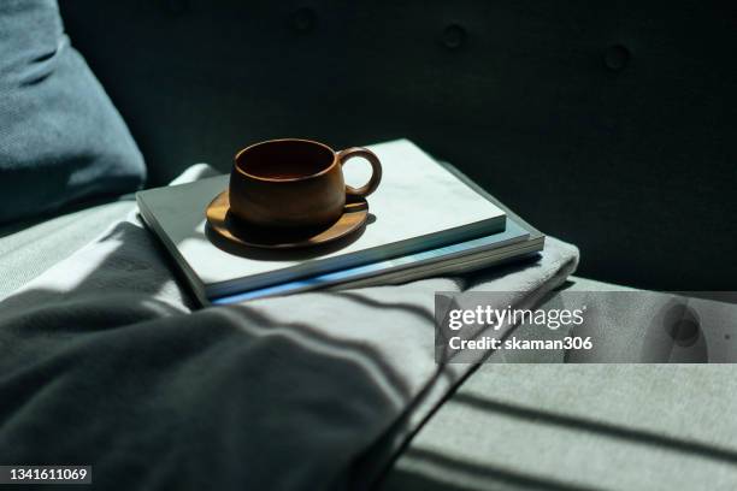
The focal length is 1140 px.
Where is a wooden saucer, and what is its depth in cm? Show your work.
Pixel: (282, 237)
Opposite edges: (210, 226), (363, 225)
Apparent size = √((363 - 210)² + (226 - 225)²) = 153 px
True size ≈ 12.2 cm
Depth = focal length · true size / apparent size = 1140 · 12.2 / 153 = 90.9 cm
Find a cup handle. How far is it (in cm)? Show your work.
Pixel: (373, 167)
Opposite edges: (354, 147), (370, 193)
Apparent size = √((370 - 354)² + (193 - 147)²) = 49 px
True size ≈ 4.0 cm
Depth = focal length · true size / apparent size = 1140 · 4.0 / 49 = 93.1 cm
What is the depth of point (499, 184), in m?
1.15
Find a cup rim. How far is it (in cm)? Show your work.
Pixel: (286, 178)
Opposite edges: (234, 163), (336, 159)
Apparent size = √((336 - 234)² + (163 - 159)²) = 102 px
True size ≈ 8.0 cm
Depth = focal length · true size / apparent size = 1140 · 8.0 / 102 = 89.4 cm
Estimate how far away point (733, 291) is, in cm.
108.0
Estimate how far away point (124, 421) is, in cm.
78.8
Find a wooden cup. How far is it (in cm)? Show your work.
Pixel: (294, 183)
Opposite edges: (229, 190), (381, 175)
Apparent size = √((381 - 229)² + (190 - 175)²) = 153 px
True size ≈ 12.0 cm
Depth = focal length · true size / apparent size = 1140 · 12.0 / 153 = 89.4 cm
